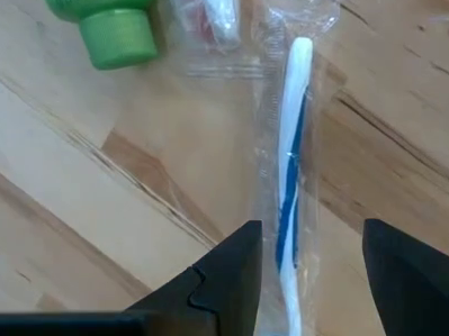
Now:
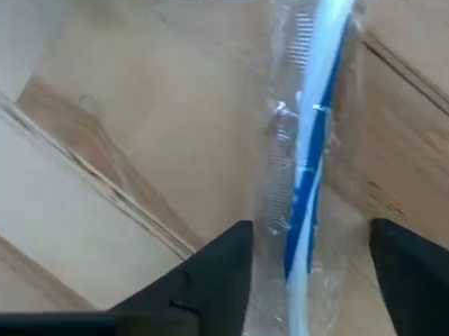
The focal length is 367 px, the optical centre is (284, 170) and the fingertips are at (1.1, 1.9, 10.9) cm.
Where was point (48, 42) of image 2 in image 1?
[125, 108]
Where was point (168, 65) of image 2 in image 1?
[206, 123]
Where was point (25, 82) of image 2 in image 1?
[107, 135]
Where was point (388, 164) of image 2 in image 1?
[369, 189]
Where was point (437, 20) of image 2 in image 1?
[398, 87]
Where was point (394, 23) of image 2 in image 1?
[367, 89]
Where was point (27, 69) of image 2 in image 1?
[109, 126]
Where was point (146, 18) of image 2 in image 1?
[193, 93]
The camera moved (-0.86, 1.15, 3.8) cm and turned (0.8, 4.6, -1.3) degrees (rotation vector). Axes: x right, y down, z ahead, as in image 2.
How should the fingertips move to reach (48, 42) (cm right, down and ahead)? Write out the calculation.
In image 1: (125, 108)
Lens distortion: small
With the camera's turn undone = (125, 108) rotated by (-0.8, -4.6, 1.3) degrees = (91, 107)
Shift in y = 107 - 42 = 65 px
Pixels from centre = 107 - 170 = -63 px
Depth = (focal length * move down - pixels from centre * move ahead) / shift = (367 * 1.15 - (-63) * 3.8) / 65 = (422.05 - (-239.4)) / 65 = 661.45 / 65 = 10.2 cm
Right of the camera = (x - centre x) * depth / focal length = (48 - 284) * 10.2 / 367 = -6.6 cm
Down from the camera = (y - centre y) * depth / focal length = (42 - 170) * 10.2 / 367 = -3.6 cm
Offset = (right, down, depth) - fingertips = (-6.6, -3.6, 10.2) - (1.1, 1.9, 10.9) = (-7.7, -5.5, -0.7) cm
Would closing now pinch that exact spot? no
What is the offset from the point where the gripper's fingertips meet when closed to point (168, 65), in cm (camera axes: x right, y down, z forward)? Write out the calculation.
In image 1: (206, 123)
Lens distortion: small
With the camera's turn undone = (206, 123) rotated by (-0.8, -4.6, 1.3) degrees = (176, 125)
Shift in y = 125 - 65 = 60 px
Pixels from centre = 125 - 170 = -45 px
Depth = (focal length * move down - pixels from centre * move ahead) / shift = (367 * 1.15 - (-45) * 3.8) / 60 = (422.05 - (-171)) / 60 = 593.05 / 60 = 9.9 cm
Right of the camera = (x - centre x) * depth / focal length = (168 - 284) * 9.9 / 367 = -3.1 cm
Down from the camera = (y - centre y) * depth / focal length = (65 - 170) * 9.9 / 367 = -2.8 cm
Offset = (right, down, depth) - fingertips = (-3.1, -2.8, 9.9) - (1.1, 1.9, 10.9) = (-4.2, -4.7, -1.0) cm
Would closing now pinch that exact spot? no
